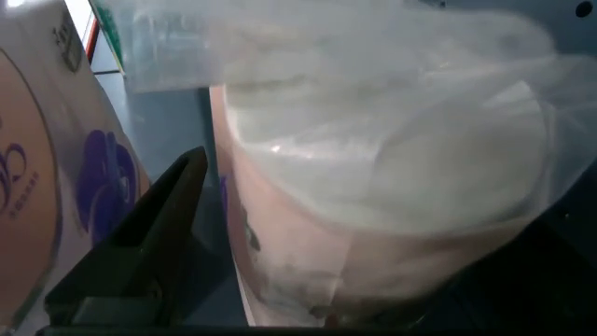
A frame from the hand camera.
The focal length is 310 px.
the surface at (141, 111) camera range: 0.358 meters
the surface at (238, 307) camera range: 0.200 meters
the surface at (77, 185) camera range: 0.130 meters
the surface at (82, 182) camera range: 0.134 meters
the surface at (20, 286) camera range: 0.099 meters
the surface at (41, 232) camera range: 0.106 meters
